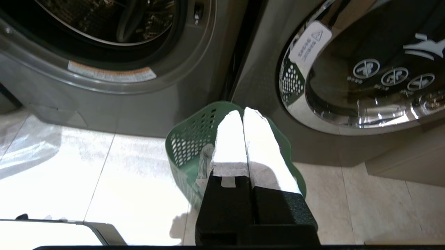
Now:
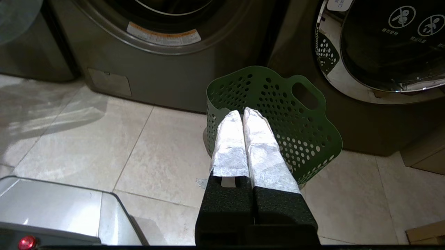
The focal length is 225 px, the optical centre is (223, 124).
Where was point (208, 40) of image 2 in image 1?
[166, 78]
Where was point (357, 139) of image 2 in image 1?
[325, 157]
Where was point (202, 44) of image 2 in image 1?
[159, 82]
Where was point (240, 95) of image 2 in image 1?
[205, 127]
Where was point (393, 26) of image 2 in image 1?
[357, 76]
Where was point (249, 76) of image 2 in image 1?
[213, 110]
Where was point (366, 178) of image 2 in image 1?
[332, 192]
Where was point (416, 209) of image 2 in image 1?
[375, 218]
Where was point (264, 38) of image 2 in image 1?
[226, 75]
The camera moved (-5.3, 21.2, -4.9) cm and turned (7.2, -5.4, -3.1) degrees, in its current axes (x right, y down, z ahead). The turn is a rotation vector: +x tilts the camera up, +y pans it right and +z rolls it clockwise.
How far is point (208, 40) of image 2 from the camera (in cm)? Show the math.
In image 1: (166, 78)
Lens distortion: small
Without the rotation = (166, 78) rotated by (-7.2, 5.4, 3.1) degrees = (191, 105)
Disparity in y = 105 - 40 = 65 px
Pixels from centre = 105 - 124 = -19 px
Depth = (focal length * move down - pixels from centre * move ahead) / disparity = (225 * 21.2 - (-19) * (-4.9)) / 65 = (4770 - 93.1) / 65 = 4676.9 / 65 = 72.0 cm
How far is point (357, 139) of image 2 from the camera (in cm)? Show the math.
In image 1: (325, 157)
Lens distortion: small
Without the rotation = (325, 157) rotated by (-7.2, 5.4, 3.1) degrees = (352, 196)
Disparity in y = 196 - 139 = 57 px
Pixels from centre = 196 - 124 = 72 px
Depth = (focal length * move down - pixels from centre * move ahead) / disparity = (225 * 21.2 - 72 * (-4.9)) / 57 = (4770 - (-352.8)) / 57 = 5122.8 / 57 = 89.9 cm
